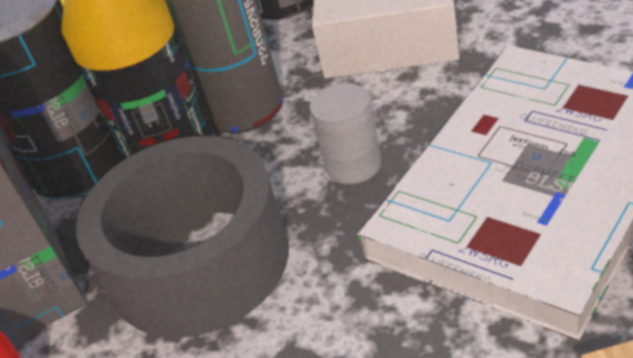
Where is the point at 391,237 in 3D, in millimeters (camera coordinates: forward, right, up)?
(428, 38, -30)

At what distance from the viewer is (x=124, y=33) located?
0.443 meters

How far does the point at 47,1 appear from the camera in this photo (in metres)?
0.467

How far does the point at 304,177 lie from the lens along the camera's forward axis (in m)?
0.505

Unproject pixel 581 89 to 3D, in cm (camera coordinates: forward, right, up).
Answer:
(48.3, 15.1, 5.1)

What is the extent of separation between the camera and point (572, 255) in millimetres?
397

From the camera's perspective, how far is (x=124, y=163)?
46.9 cm

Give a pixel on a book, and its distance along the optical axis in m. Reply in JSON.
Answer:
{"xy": [536, 186], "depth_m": 0.434}

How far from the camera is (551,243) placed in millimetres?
405

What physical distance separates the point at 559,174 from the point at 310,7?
27.2 centimetres

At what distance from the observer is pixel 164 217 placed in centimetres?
49.0

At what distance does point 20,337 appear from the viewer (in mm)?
456
